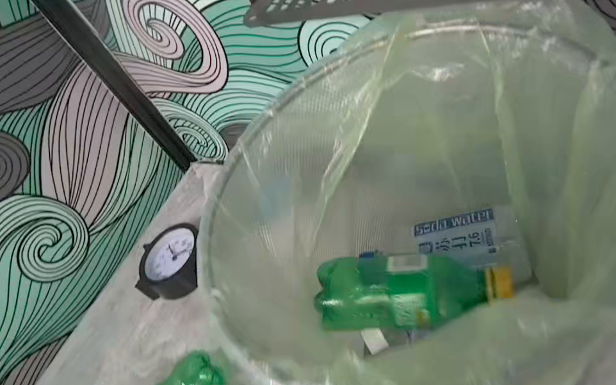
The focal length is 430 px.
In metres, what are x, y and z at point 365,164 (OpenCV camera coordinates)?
(0.051, -0.023, 0.369)

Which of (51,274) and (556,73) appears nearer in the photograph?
(556,73)

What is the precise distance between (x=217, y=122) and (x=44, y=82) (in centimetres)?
26.2

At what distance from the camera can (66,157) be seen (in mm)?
747

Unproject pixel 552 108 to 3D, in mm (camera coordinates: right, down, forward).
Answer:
(160, -52, 268)

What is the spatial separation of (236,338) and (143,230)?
706mm

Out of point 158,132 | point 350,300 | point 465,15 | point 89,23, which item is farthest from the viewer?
point 158,132

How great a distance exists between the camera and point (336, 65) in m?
0.340

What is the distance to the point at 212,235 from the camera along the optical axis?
0.282 metres

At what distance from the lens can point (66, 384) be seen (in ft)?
2.174

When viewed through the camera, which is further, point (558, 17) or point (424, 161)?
point (424, 161)

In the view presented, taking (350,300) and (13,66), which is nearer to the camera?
(350,300)

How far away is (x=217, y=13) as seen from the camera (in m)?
0.578

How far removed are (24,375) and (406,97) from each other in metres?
0.731

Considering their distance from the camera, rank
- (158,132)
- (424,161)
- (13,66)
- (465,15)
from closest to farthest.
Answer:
(465,15) < (424,161) < (13,66) < (158,132)

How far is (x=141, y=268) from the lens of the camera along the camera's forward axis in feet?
2.241

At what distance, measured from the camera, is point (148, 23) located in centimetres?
65.4

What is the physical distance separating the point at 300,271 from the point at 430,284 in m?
0.103

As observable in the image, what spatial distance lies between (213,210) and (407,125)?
0.171m

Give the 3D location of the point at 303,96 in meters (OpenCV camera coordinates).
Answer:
(-0.002, -0.072, 0.343)

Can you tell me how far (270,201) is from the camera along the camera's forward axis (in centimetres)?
32.9

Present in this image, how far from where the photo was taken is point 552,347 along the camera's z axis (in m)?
0.157

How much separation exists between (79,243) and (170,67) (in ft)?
1.060
